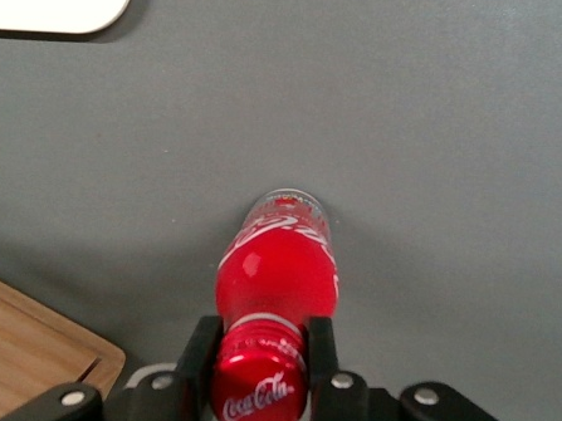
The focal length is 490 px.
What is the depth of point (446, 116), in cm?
30.9
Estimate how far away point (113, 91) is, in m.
0.31
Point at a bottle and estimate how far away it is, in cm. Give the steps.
Position in the image: (275, 278)
Edge pixels: (218, 311), (329, 316)
Size in the image = sqrt((329 - 218)^2 + (316 - 311)^2) = 111 px
Actual size: about 4.0 cm
Depth = focal length * actual size / size in the image = 490 * 4.0 / 111 = 17.7 cm
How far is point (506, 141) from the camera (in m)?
0.31
